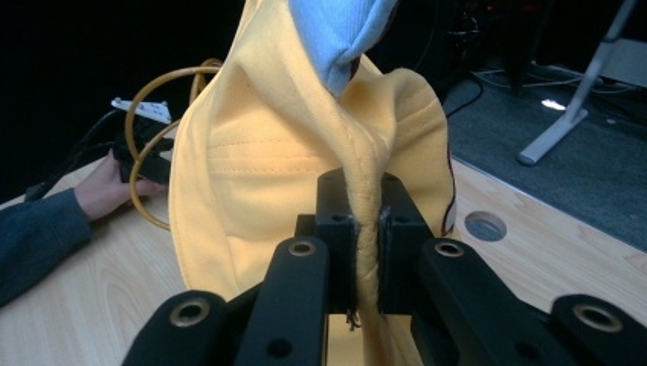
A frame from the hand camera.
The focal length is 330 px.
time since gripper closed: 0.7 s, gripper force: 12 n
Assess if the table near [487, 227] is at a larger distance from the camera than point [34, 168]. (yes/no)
no
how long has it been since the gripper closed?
it's been 0.7 s since the gripper closed.
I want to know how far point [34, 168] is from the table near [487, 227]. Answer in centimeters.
147.9 cm
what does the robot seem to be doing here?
gripping and lifting a fabric item
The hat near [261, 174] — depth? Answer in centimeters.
13.0 cm
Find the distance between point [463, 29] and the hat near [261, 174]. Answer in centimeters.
186.4 cm
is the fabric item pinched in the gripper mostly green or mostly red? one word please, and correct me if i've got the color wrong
yellow
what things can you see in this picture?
a fabric item held in a black gripper, a light wood table, a person's hand and sleeve, a looped cable, and a dark carpeted floor with a metal stand leg.
